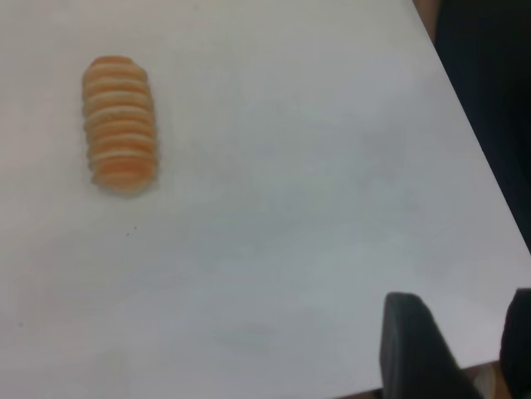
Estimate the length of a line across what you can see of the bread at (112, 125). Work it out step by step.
True span ≈ 6.4 cm
Edge pixels: (84, 128), (155, 121)
Span in pixels = √((155 - 84)² + (128 - 121)²) = 71 px
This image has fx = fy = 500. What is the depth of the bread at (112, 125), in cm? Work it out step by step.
Distance from the camera = focal length · true span / span in pixels = 500 · 6.4 / 71 = 45.1 cm
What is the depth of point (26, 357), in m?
0.40
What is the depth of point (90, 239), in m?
0.45
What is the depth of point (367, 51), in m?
0.55
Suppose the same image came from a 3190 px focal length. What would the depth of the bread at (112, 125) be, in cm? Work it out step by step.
Distance from the camera = focal length · true span / span in pixels = 3190 · 6.4 / 71 = 287.5 cm
